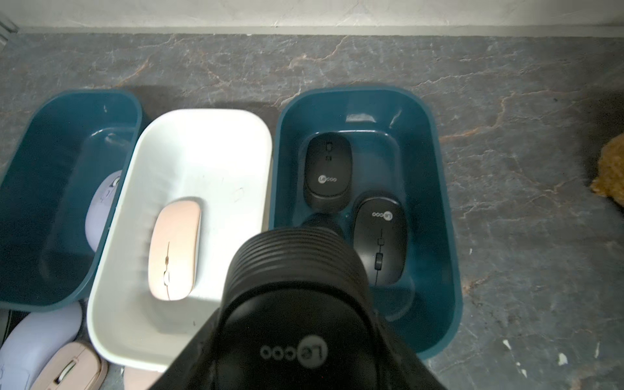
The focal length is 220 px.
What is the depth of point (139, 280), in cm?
25.4
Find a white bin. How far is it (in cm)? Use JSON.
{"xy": [202, 152], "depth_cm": 29.8}
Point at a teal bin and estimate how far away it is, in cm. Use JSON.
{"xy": [83, 132], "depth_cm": 32.4}
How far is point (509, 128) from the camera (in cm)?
27.9
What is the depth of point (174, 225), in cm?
26.1
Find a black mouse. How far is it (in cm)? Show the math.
Pixel: (380, 224)
Opposite edges: (353, 240), (406, 240)
Size in pixels = 406 - 353 = 53 px
True size ≈ 5.5 cm
Distance = focal length * true size / size in pixels = 220 * 5.5 / 53 = 22.8 cm
